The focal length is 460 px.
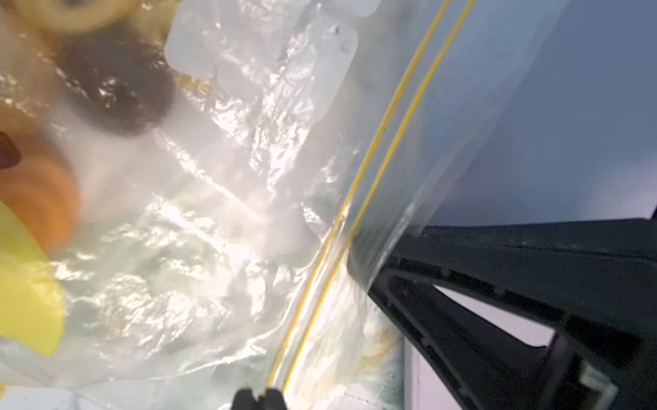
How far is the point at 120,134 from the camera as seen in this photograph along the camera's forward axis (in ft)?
0.397

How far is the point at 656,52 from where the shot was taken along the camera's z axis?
18.2 cm

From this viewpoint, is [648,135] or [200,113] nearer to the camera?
[200,113]

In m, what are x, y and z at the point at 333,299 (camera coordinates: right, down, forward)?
(0.000, 0.031, 0.173)

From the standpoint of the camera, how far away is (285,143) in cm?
14.3

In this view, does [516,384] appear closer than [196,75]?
No

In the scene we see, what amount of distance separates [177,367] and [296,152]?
0.280ft

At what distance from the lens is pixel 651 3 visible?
0.174 meters

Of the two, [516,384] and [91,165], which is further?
[516,384]

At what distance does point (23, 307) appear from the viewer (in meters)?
0.119

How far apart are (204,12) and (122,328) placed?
10.1cm

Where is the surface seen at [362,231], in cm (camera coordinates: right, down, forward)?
(1.0, 0.7, 16.0)

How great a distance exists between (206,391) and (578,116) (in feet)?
0.535

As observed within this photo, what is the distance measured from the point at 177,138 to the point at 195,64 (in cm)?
2.2

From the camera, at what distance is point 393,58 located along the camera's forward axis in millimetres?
148

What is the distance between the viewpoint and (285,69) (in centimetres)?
13.3

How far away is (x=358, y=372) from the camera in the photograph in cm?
19.4

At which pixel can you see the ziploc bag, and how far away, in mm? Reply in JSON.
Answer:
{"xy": [281, 165], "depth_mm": 145}

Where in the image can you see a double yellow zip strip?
(410, 101)
